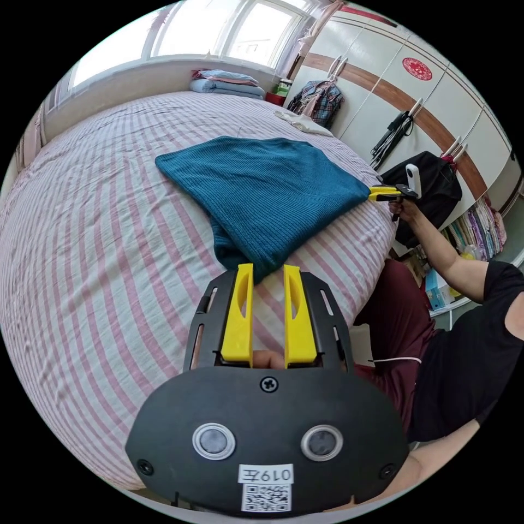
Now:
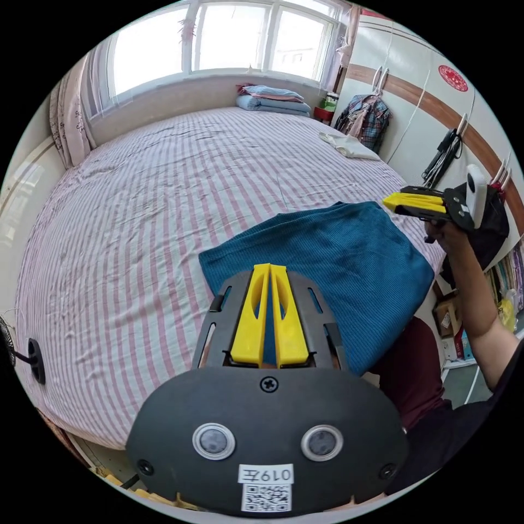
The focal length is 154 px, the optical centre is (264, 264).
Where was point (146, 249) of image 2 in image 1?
[105, 206]
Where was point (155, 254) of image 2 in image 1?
[116, 208]
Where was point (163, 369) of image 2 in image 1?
[144, 351]
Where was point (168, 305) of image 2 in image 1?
[138, 261]
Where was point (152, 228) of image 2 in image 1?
[111, 187]
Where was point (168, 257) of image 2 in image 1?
[133, 209]
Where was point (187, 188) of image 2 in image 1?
[149, 150]
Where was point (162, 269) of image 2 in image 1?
[126, 222]
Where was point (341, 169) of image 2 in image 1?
[299, 139]
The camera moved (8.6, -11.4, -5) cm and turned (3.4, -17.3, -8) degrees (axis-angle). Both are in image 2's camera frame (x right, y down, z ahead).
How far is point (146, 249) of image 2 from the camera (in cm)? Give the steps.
In image 1: (105, 206)
Lens distortion: too large to triangulate
Estimated depth ≈ 37.1 cm
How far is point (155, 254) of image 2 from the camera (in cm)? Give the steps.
In image 1: (116, 208)
Lens distortion: too large to triangulate
Estimated depth ≈ 36.8 cm
